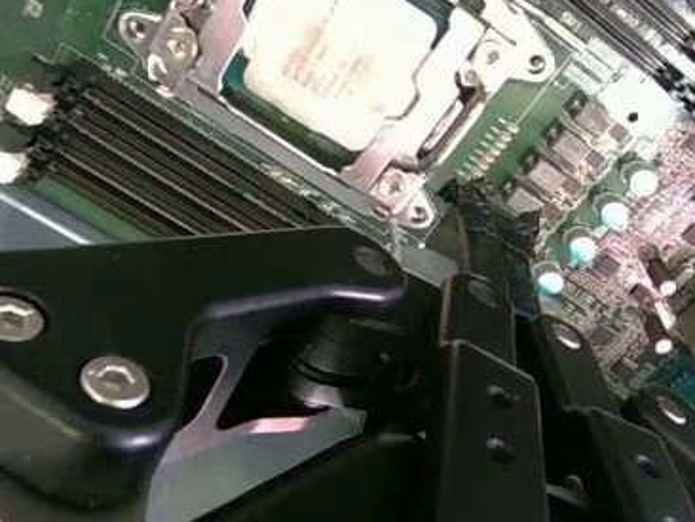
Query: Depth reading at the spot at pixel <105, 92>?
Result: It's about 21.9 cm away.
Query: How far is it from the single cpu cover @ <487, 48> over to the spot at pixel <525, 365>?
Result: ~11.2 cm
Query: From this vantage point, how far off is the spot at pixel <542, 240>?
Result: Roughly 23.0 cm from the viewpoint.
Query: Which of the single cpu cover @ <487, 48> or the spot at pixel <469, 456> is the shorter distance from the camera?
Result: The spot at pixel <469, 456> is closer.
